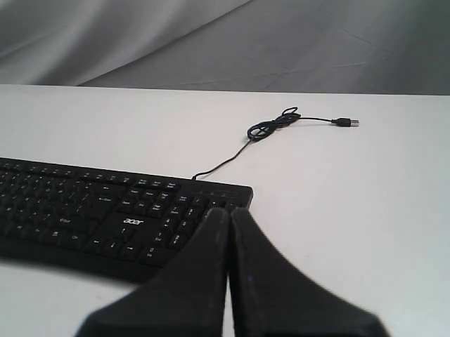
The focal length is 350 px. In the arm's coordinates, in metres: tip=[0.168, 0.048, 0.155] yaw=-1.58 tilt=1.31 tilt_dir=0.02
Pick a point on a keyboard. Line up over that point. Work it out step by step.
Keyboard: at (106, 214)
Spot straight below the gripper: below the image
Gap right in the image ≈ -0.144 m
Gap up in the image ≈ 0.195 m
Image right, in the arm's axes = (cos(yaw), sin(yaw)) = (cos(-1.58), sin(-1.58)) = (-0.009, -1.000)
Image up, in the arm's axes = (-sin(yaw), cos(yaw)) = (1.000, -0.009)
Move = gap right · image right + gap up · image up = -0.144 · (-0.009, -1.000) + 0.195 · (1.000, -0.009) = (0.196, 0.142) m
Goal = tip + move = (0.168, 0.048) + (0.196, 0.142) = (0.364, 0.190) m
Length of the move = √(0.196² + 0.142²) = 0.242 m
Lined up before the move (within 0.02 m)? 0.242 ≥ 0.02, so no
